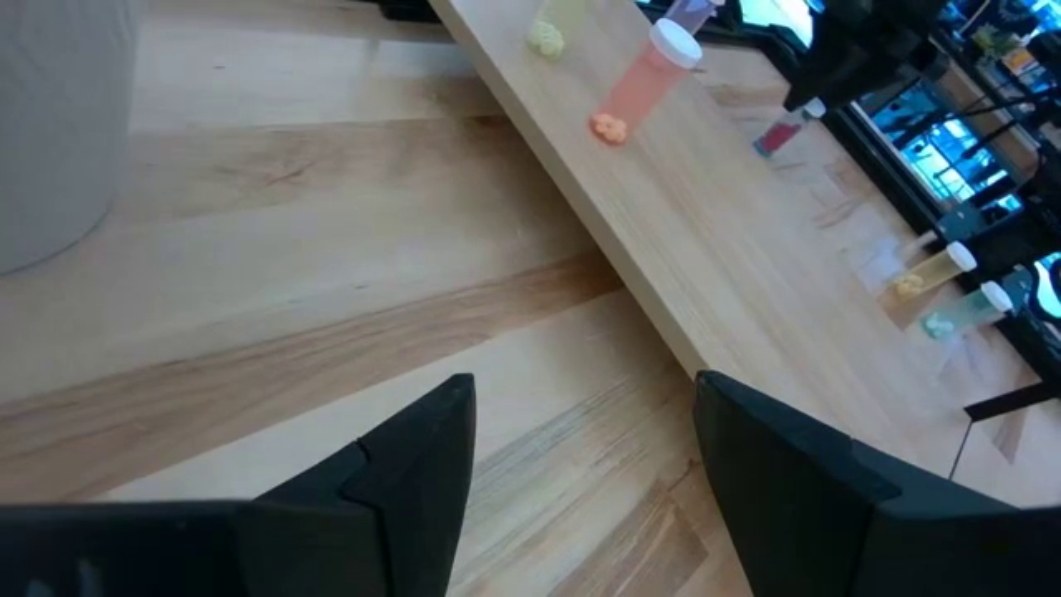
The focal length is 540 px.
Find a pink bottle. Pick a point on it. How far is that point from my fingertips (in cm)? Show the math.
Where the fingertips would meet: pixel (585, 397), depth ≈ 11.0 cm
Pink bottle: pixel (672, 52), depth ≈ 25.0 cm
Forward = object depth - fingertip depth = 25.0 - 11.0 = 14.0 cm
Right of the fingertips ≈ 5.4 cm
Down from the fingertips ≈ -13.6 cm
Total distance = √(forward² + right² + down²) = √(14.0² + 5.4² + (-13.6)²) = 20.3 cm
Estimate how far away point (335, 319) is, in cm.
21.3
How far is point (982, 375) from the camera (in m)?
0.503
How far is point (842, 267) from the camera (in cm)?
35.6
